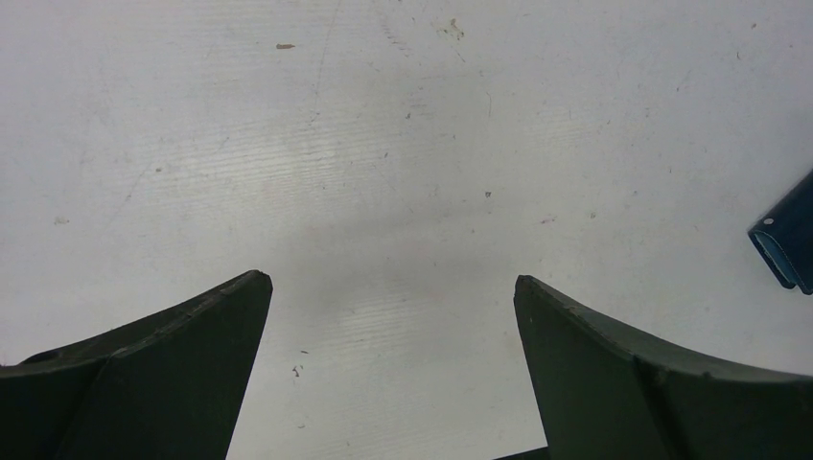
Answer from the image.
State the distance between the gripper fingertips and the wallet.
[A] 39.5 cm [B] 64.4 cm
A
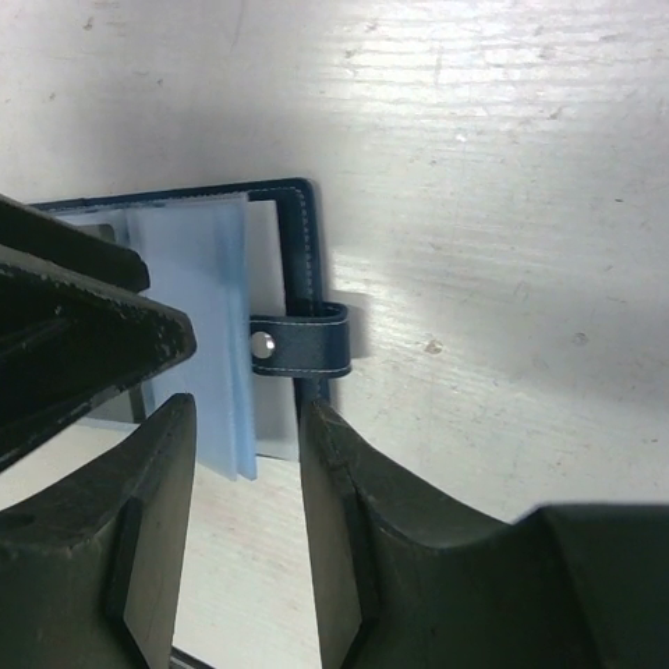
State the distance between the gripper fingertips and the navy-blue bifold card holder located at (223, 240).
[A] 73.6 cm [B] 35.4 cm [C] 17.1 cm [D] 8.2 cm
D
